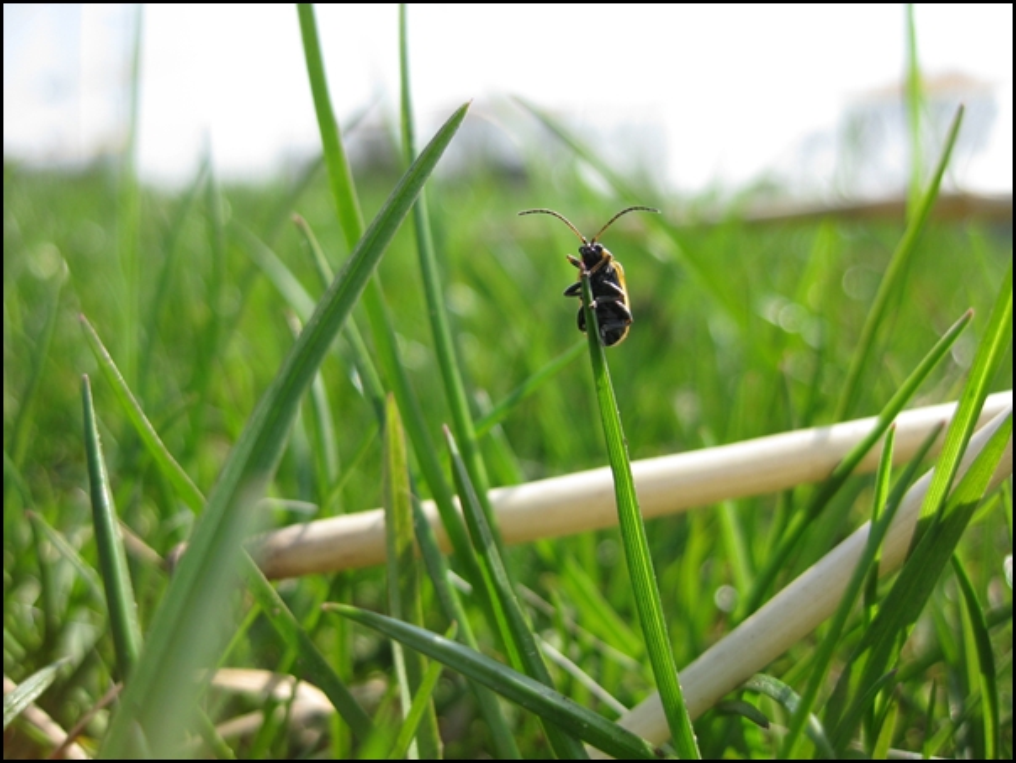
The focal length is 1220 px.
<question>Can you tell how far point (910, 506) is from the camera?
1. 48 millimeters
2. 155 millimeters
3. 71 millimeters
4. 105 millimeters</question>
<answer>3</answer>
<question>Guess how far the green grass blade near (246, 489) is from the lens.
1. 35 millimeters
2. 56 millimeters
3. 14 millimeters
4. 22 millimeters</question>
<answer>2</answer>
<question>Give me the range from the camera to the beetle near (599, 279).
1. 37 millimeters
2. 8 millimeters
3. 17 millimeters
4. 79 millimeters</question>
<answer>4</answer>
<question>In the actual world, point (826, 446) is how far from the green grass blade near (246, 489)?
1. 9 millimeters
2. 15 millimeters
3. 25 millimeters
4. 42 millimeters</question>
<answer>4</answer>
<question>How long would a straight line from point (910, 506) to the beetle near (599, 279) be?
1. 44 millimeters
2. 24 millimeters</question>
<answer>2</answer>
